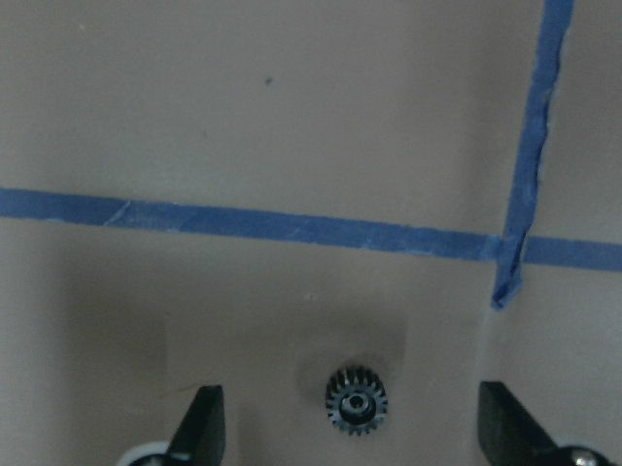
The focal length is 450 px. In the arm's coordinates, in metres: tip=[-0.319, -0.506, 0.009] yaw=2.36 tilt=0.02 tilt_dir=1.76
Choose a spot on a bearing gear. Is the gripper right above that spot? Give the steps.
Bearing gear: pixel (357, 400)
Going straight down, the gripper lands at: (348, 396)
Gap right in the picture ≈ 0.003 m
Gap up in the picture ≈ -0.001 m
Picture right, in the arm's axes = (cos(yaw), sin(yaw)) = (cos(2.36), sin(2.36)) = (-0.710, 0.704)
Picture up, in the arm's axes = (-sin(yaw), cos(yaw)) = (-0.704, -0.710)
Move = gap right × picture right + gap up × picture up = 0.003 × (-0.710, 0.704) + (-0.001) × (-0.704, -0.710) = (-0.001, 0.003) m
Target = tip + move = (-0.319, -0.506) + (-0.001, 0.003) = (-0.320, -0.503) m
Length of the move = √((-0.001)² + 0.003²) = 0.003 m
Lined up (within 0.02 m)? 0.003 < 0.02, so yes
